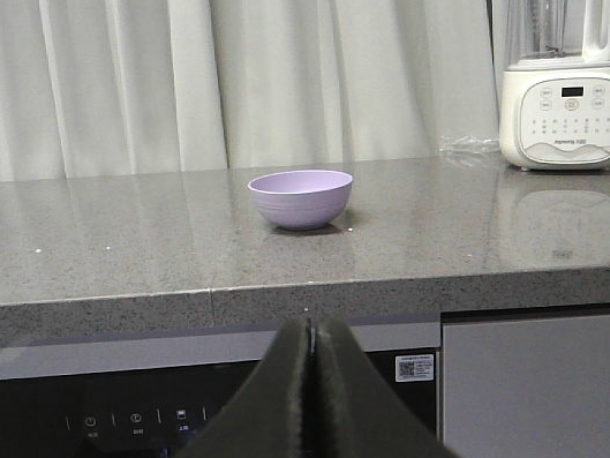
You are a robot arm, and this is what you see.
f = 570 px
Camera-wise, pixel (369, 383) or pixel (608, 389), which is closer? pixel (369, 383)
Measure the straight-line distance from pixel (369, 383) to pixel (121, 429). Don't use digits. fifty-nine centimetres
distance from camera to pixel (230, 340)? Don't use digits. fifty-eight centimetres
